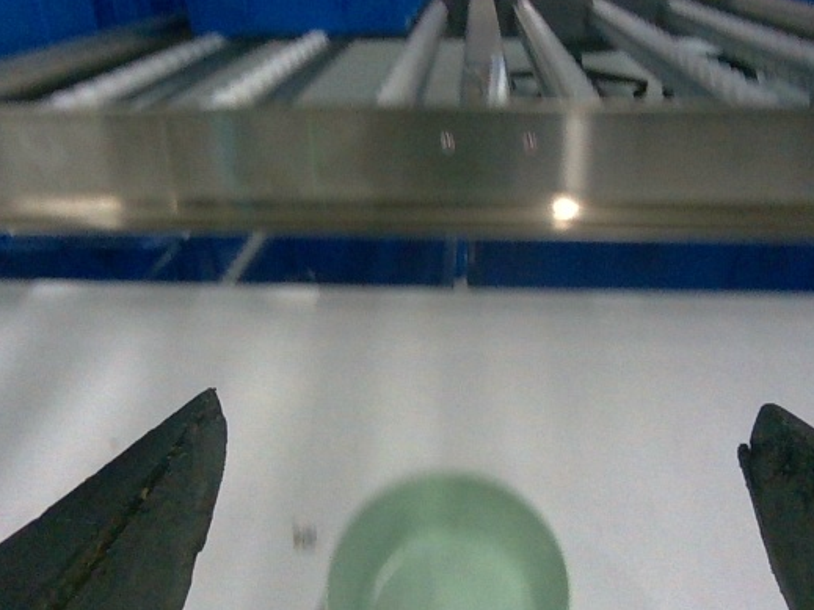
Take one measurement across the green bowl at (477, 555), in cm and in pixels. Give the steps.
Actual span ≈ 11.6 cm
Endpoints: (333, 555), (562, 555)
Apparent span = 562 - 333 = 229 px
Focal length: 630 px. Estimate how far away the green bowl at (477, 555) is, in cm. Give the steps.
Depth = focal length * actual span / apparent span = 630 * 11.6 / 229 = 31.9 cm
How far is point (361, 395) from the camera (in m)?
0.463
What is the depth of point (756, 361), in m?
0.481
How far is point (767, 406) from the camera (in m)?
0.095
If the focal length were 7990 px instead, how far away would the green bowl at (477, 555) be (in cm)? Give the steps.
Depth = focal length * actual span / apparent span = 7990 * 11.6 / 229 = 404.7 cm
